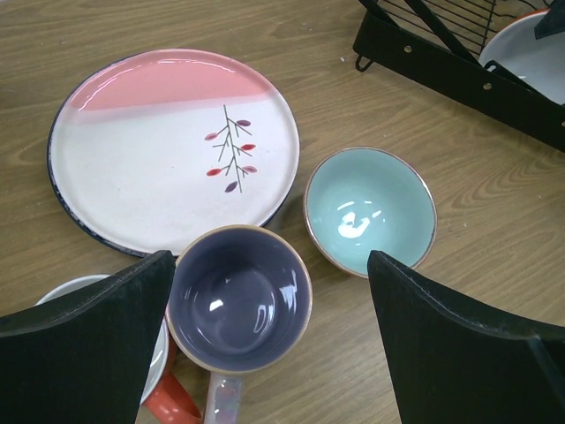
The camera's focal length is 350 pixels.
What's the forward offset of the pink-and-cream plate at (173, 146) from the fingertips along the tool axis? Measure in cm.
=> 16.2
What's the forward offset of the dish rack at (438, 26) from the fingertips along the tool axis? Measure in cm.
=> 28.3
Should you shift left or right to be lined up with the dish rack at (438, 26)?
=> right
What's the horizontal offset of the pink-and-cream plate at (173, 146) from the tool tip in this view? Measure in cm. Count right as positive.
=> -9.2
